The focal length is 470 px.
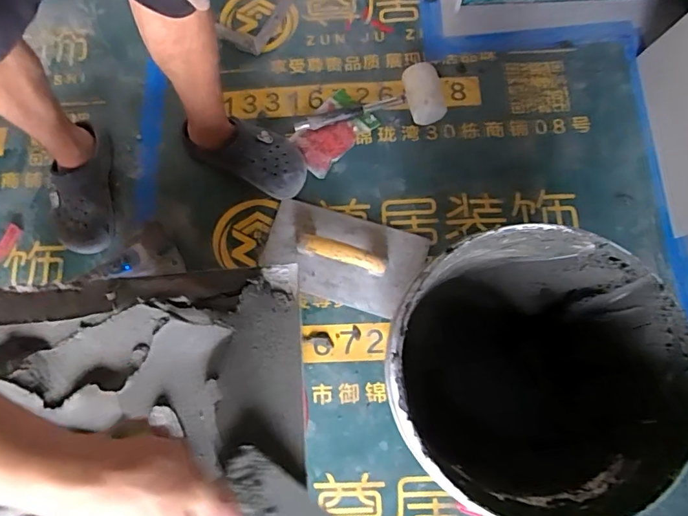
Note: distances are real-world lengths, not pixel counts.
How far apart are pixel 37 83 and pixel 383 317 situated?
657mm

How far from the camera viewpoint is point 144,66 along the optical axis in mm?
1014

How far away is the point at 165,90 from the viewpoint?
38.63 inches

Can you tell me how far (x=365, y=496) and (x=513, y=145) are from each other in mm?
692

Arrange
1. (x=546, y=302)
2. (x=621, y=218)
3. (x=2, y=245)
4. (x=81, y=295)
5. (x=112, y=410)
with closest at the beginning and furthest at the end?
(x=112, y=410), (x=81, y=295), (x=546, y=302), (x=621, y=218), (x=2, y=245)

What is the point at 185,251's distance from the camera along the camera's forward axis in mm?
924

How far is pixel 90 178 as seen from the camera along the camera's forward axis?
2.910 ft

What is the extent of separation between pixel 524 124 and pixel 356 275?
443mm

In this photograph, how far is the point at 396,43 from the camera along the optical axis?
981 mm

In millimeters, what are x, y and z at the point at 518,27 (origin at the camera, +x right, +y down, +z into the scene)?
(369, -488, 1008)

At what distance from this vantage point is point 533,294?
0.65 meters

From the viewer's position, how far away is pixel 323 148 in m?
0.92

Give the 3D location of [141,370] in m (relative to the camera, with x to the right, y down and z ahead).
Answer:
(-0.208, 0.115, 0.486)

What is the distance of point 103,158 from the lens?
3.109 feet

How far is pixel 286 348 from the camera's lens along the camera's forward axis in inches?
19.75

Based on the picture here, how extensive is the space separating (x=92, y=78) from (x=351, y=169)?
1.943ft

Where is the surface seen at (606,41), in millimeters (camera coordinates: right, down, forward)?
(517, -426, 939)

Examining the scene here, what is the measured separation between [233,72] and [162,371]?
0.72 metres

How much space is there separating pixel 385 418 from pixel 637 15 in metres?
0.90

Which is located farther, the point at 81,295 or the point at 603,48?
the point at 603,48

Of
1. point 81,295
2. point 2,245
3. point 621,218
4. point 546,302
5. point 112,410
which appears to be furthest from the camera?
point 2,245

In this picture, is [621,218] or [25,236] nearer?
[621,218]
